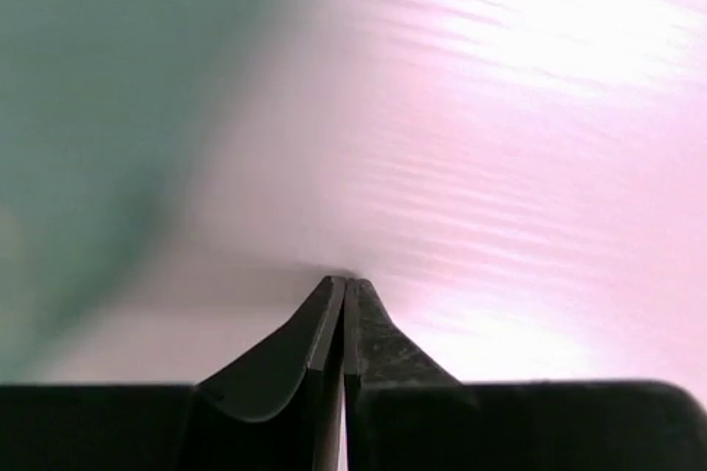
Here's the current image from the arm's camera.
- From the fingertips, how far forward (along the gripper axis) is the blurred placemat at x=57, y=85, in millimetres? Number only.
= 23
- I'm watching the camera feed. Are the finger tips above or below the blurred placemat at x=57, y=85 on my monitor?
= below
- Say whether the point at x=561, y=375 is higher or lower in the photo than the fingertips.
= lower
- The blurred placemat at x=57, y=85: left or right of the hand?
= left
